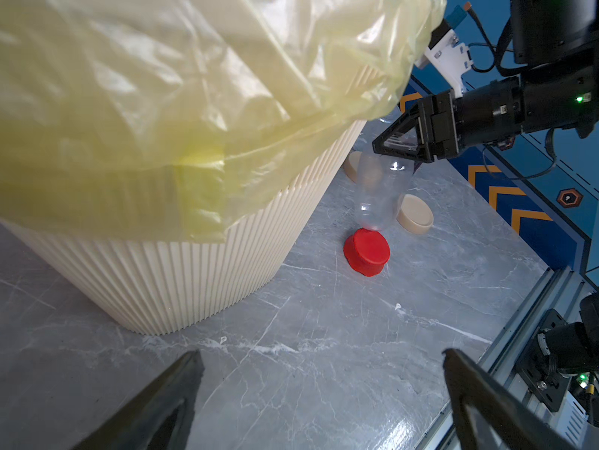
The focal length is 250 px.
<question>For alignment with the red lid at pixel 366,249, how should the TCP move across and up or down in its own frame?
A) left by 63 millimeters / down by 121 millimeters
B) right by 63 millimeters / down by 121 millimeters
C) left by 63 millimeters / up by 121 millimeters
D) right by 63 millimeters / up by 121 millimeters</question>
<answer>B) right by 63 millimeters / down by 121 millimeters</answer>
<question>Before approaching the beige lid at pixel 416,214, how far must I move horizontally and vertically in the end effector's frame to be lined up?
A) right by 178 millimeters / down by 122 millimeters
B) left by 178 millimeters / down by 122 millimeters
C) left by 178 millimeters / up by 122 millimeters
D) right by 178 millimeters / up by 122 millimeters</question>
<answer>A) right by 178 millimeters / down by 122 millimeters</answer>
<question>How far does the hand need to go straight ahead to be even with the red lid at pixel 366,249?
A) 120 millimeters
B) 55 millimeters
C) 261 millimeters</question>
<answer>C) 261 millimeters</answer>
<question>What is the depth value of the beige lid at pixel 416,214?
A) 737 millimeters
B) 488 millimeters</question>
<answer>B) 488 millimeters</answer>
